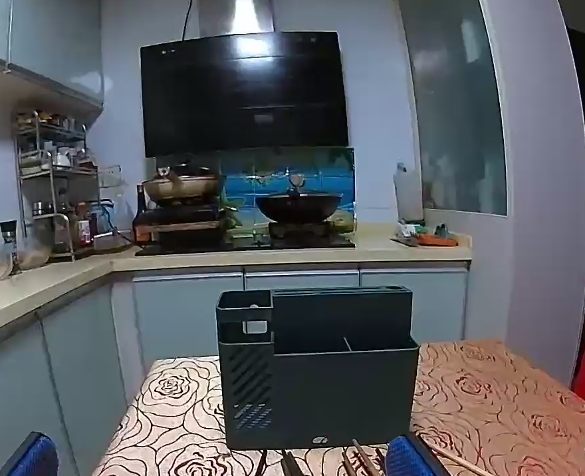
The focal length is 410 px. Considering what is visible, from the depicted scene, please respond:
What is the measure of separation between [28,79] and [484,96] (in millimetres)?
1439

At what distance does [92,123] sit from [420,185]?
4.944ft

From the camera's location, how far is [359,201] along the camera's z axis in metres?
1.83

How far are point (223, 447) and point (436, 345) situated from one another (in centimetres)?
46.0

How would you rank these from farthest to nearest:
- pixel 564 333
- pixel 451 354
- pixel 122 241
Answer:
pixel 122 241
pixel 564 333
pixel 451 354

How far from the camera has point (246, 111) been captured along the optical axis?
5.430 ft

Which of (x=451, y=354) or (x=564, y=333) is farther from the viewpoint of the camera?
(x=564, y=333)

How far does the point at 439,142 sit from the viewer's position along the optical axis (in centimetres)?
154.9

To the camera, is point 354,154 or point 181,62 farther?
point 354,154

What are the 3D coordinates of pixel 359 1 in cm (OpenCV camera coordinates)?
(37.0, -115.7, 174.4)

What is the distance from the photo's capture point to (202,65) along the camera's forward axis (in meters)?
1.62

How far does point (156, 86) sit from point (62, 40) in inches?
17.96

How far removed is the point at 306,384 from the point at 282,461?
8.5 cm

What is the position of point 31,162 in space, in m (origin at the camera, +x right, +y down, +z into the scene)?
(-0.943, -0.329, 1.296)

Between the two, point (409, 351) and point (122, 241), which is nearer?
point (409, 351)

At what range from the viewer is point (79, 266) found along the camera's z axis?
1.16 metres

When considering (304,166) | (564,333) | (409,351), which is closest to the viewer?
(409,351)

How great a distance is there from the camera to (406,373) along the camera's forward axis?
404 millimetres

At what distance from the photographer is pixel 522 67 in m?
0.97

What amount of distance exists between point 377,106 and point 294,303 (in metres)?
1.56

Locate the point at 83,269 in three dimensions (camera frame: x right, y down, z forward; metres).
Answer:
(-0.604, 0.076, 1.083)

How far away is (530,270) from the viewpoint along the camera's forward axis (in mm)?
1021

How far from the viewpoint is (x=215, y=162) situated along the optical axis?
1.78m
